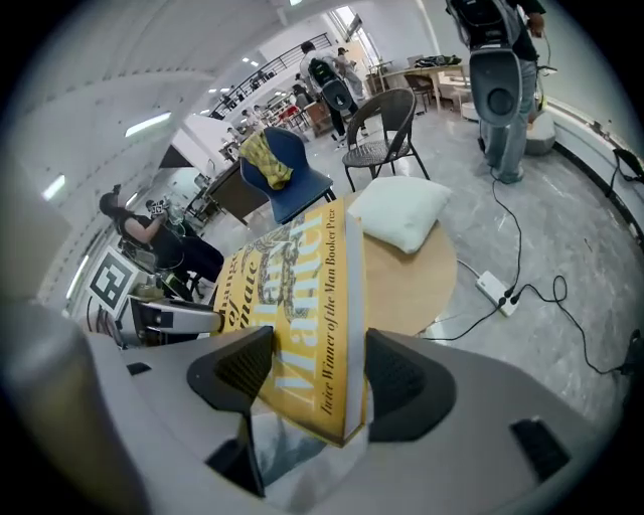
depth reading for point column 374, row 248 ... 36.9 centimeters
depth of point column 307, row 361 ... 7.5 centimeters
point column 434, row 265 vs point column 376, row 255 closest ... point column 434, row 265
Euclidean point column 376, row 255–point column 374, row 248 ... 2.1 centimeters
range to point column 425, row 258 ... 29.5 centimeters
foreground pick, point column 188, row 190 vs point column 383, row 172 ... point column 383, row 172
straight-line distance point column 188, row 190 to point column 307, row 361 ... 630.0 centimeters
